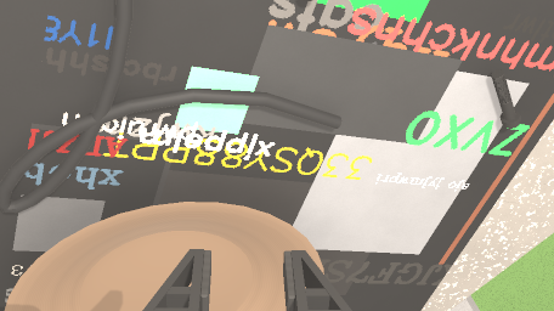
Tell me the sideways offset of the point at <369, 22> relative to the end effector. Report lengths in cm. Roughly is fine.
right 5
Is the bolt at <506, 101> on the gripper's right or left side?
right
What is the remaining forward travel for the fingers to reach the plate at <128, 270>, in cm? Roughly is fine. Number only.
14
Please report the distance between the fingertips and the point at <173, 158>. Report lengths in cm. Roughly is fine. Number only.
15
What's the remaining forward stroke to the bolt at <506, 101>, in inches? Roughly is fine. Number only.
6
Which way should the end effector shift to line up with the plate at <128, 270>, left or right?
left
